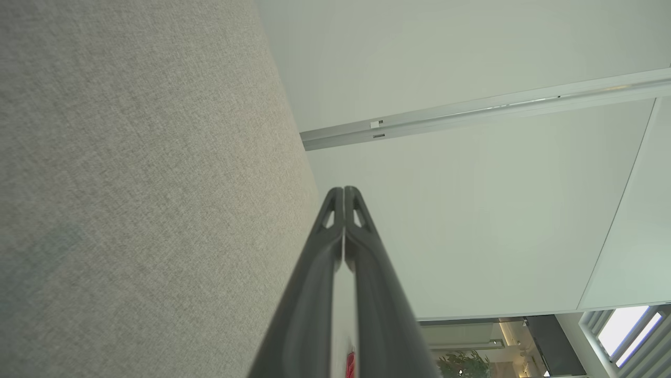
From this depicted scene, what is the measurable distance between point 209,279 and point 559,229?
1021mm

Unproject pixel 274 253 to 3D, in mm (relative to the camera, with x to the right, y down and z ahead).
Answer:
(-70, 84, 285)

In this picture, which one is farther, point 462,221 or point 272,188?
point 462,221

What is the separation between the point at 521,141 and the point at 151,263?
81.3 centimetres

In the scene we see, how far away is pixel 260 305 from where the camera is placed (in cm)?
24.6

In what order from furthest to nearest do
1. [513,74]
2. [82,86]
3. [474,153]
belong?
[474,153] > [513,74] > [82,86]

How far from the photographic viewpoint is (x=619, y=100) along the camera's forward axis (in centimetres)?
57.4

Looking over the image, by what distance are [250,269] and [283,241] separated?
0.237ft

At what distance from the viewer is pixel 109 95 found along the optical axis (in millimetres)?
135

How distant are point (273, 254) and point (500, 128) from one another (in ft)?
2.187

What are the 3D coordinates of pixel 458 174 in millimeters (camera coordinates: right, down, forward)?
(365, -11, 762)

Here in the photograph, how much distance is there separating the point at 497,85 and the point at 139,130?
714 millimetres

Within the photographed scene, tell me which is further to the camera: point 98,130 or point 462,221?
point 462,221

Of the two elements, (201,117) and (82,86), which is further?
(201,117)

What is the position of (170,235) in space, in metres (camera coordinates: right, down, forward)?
(-0.108, 0.037, 0.162)

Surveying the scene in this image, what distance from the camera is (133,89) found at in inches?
5.85

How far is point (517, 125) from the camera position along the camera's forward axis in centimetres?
65.2

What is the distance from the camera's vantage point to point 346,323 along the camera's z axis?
1.873 ft

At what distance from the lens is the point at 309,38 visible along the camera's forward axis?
639 mm

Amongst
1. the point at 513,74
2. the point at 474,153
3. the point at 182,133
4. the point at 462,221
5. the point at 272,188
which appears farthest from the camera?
the point at 462,221

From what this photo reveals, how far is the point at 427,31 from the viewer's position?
58.2 centimetres

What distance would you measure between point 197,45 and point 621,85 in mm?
856

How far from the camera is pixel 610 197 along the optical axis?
71.7cm
